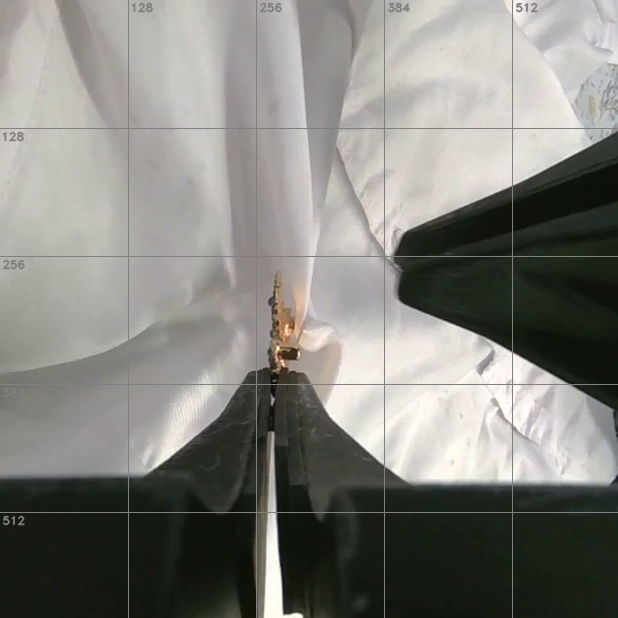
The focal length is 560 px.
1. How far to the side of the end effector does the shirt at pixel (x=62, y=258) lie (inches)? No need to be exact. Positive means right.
-2
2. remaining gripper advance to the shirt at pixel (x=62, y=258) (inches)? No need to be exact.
1
